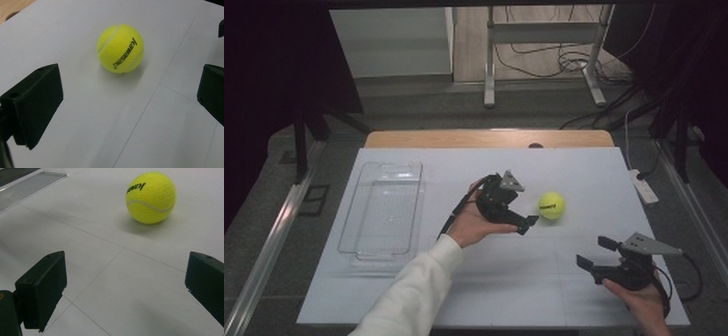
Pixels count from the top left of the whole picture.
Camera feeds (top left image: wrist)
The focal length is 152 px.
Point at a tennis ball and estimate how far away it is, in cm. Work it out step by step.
Position in the image: (120, 48)
Edges: (117, 25), (124, 72)
Size in pixels = sqrt((124 - 117)**2 + (72 - 25)**2) = 48 px
Physical size ~ 6.1 cm
Depth = focal length * physical size / size in pixels = 152 * 6.1 / 48 = 19.3 cm
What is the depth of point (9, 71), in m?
0.229
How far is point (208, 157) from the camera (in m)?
0.182
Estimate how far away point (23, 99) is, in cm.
6.2
